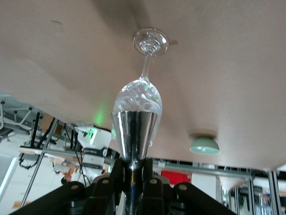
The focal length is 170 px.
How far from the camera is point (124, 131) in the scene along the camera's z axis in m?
0.136

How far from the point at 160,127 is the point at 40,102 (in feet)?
1.738

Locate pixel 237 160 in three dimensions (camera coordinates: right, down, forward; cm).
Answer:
(60.9, 33.0, 112.0)

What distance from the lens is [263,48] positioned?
30.6cm

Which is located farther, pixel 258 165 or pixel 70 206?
pixel 258 165

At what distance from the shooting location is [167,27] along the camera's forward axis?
0.298m

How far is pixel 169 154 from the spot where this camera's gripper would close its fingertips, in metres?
1.177

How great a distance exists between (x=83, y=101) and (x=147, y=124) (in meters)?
0.569

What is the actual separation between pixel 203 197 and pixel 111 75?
405 mm

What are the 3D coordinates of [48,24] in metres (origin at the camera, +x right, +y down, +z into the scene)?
(-0.187, -0.166, 0.334)

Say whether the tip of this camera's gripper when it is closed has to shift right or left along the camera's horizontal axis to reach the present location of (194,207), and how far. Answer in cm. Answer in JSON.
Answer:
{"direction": "right", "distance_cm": 3.8}

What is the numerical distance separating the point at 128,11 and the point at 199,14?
114 millimetres

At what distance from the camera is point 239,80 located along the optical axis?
1.299ft

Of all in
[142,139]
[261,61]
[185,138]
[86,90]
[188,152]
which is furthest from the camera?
[188,152]

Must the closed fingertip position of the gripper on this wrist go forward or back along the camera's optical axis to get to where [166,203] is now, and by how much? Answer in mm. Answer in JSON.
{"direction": "back", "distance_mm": 57}

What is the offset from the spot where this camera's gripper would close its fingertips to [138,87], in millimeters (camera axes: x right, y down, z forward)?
(0, -96, 104)

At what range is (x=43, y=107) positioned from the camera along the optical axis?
78.5cm

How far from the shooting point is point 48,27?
0.343m

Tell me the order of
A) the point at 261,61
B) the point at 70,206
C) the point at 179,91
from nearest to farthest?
1. the point at 70,206
2. the point at 261,61
3. the point at 179,91

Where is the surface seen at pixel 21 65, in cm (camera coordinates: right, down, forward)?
(-34.6, -12.5, 48.4)

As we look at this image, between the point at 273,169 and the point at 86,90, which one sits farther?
the point at 273,169

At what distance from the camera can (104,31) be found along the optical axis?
32.9cm

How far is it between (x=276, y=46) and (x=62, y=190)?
0.374m

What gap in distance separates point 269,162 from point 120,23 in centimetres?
117.6

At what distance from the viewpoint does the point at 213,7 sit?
255 millimetres

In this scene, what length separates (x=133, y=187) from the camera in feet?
0.446
